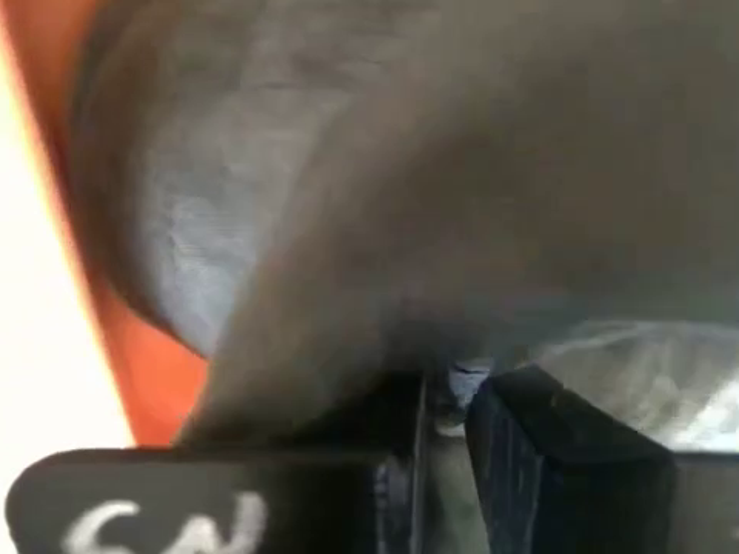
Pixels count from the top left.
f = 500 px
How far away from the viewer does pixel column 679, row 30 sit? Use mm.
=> ~89 millimetres
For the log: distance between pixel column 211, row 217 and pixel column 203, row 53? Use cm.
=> ~3.7 centimetres
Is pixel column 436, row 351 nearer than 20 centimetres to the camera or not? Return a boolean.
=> true
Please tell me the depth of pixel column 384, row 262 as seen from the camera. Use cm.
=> ~9.5 centimetres
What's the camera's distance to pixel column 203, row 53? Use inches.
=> ~4.4 inches
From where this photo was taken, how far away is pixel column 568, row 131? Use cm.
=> ~9.2 centimetres
